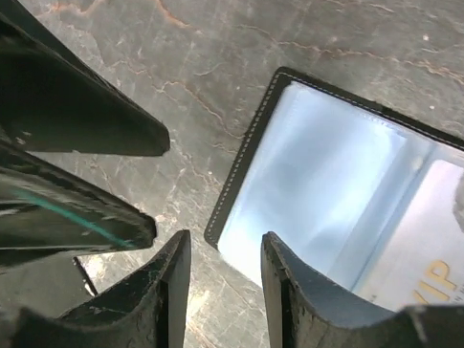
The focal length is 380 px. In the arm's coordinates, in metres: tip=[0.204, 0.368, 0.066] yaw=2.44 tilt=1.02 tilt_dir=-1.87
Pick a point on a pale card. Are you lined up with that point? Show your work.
Pale card: at (461, 251)
Spot straight below the gripper: (279, 230)
Gap right in the picture ≈ 0.080 m
Gap up in the picture ≈ -0.005 m
Picture right, in the arm's axes = (cos(yaw), sin(yaw)) = (cos(2.44), sin(2.44)) = (-0.764, 0.645)
Picture up, in the arm's axes = (-sin(yaw), cos(yaw)) = (-0.645, -0.764)
Move = gap right * picture right + gap up * picture up = 0.080 * (-0.764, 0.645) + (-0.005) * (-0.645, -0.764) = (-0.058, 0.055) m
Goal = tip + move = (0.204, 0.368) + (-0.058, 0.055) = (0.146, 0.423) m
Length of the move = sqrt((-0.058)^2 + 0.055^2) = 0.080 m
Lined up (within 0.02 m)? 0.080 >= 0.02, so no
